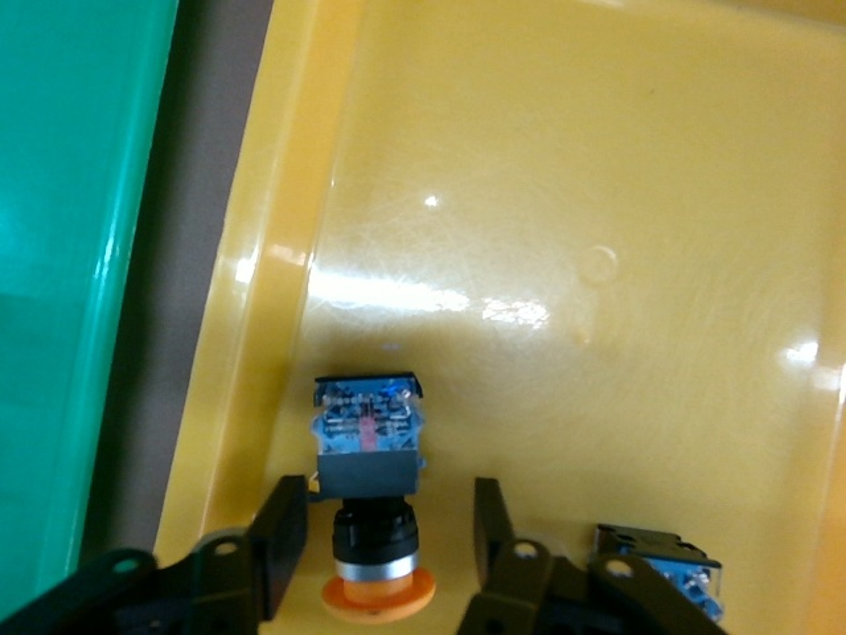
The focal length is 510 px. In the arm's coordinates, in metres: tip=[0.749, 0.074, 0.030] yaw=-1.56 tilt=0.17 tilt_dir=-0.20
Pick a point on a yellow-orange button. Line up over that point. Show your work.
Yellow-orange button: at (372, 457)
Going straight down, the gripper lands at: (393, 502)
Gap right in the image ~ -0.007 m
Gap up in the image ~ 0.015 m
Image right, in the arm's axes = (cos(yaw), sin(yaw)) = (cos(-1.56), sin(-1.56)) = (0.011, -1.000)
Image up, in the arm's axes = (-sin(yaw), cos(yaw)) = (1.000, 0.011)
Move = gap right * image right + gap up * image up = -0.007 * (0.011, -1.000) + 0.015 * (1.000, 0.011) = (0.015, 0.007) m
Target = tip + move = (0.749, 0.074) + (0.015, 0.007) = (0.764, 0.081) m
Distance to move = sqrt(0.015**2 + 0.007**2) = 0.017 m
Already lined up (within 0.02 m)? 0.017 < 0.02, so yes
